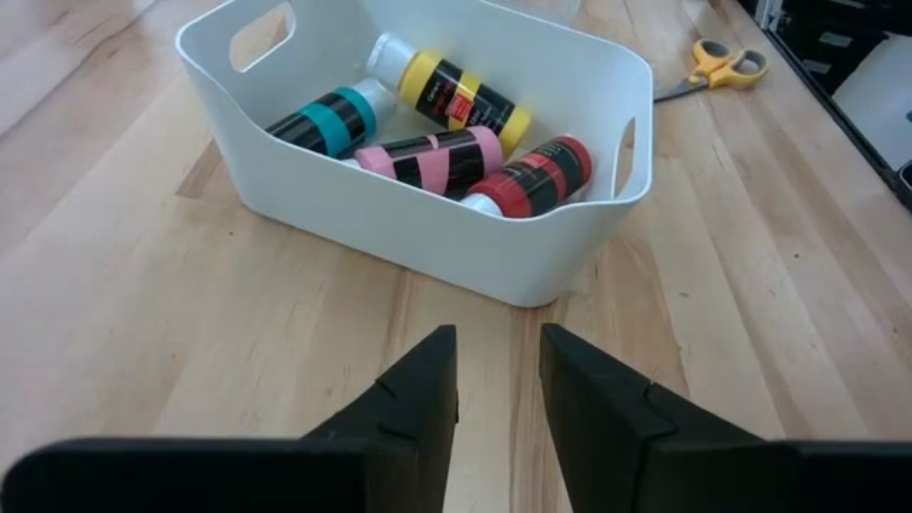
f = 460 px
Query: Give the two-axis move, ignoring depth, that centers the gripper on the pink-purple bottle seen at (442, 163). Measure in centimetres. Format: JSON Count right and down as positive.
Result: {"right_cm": -1.9, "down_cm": -2.3}
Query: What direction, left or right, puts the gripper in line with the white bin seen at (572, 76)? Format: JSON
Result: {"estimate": "right"}
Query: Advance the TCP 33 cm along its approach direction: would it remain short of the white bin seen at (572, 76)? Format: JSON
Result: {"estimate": false}
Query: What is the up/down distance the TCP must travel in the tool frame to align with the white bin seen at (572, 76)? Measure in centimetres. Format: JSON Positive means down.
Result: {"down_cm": -6.5}
